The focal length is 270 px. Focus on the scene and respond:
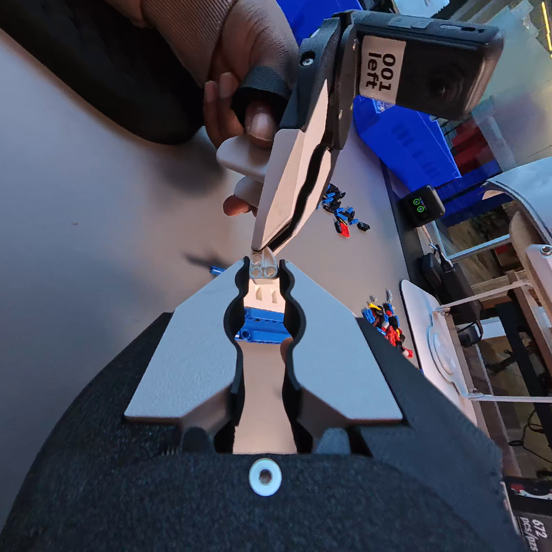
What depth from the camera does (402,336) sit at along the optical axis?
36.0 centimetres

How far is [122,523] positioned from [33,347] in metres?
0.110

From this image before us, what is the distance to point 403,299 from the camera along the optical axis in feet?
1.387

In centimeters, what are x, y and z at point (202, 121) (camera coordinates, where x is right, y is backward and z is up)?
(-6.3, -23.7, 13.2)

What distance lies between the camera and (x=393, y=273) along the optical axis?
0.436 metres

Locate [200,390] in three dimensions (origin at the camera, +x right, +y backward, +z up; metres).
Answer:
(-0.019, -0.067, -0.029)

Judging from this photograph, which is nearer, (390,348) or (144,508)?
(144,508)

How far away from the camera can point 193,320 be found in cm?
9.1

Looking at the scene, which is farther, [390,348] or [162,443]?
[390,348]

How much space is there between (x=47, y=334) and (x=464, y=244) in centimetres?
579.0

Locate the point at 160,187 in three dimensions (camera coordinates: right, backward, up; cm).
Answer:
(-8.2, -19.2, 6.2)

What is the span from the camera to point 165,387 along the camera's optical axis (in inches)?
2.66

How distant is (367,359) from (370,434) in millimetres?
22

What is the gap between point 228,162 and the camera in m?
0.166

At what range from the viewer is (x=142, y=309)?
0.152 m

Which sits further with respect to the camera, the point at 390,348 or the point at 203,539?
the point at 390,348

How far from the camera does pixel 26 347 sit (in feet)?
0.369

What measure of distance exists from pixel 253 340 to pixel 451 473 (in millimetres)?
144

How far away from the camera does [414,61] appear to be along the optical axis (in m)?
0.179

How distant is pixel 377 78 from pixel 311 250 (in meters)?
0.152

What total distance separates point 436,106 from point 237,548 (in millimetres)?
241
